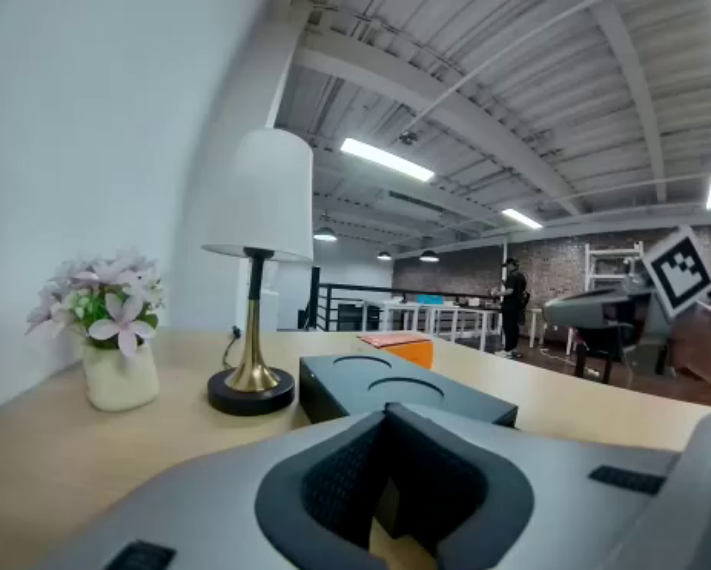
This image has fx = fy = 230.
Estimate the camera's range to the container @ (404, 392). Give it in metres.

About 0.22 metres.

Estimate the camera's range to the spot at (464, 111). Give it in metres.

About 1.74 metres.

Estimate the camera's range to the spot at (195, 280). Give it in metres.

About 0.91 metres.

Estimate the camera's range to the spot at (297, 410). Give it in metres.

About 0.29 metres.

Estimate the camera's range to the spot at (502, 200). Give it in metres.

About 3.55 metres.

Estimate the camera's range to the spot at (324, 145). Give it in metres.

About 2.81 metres.

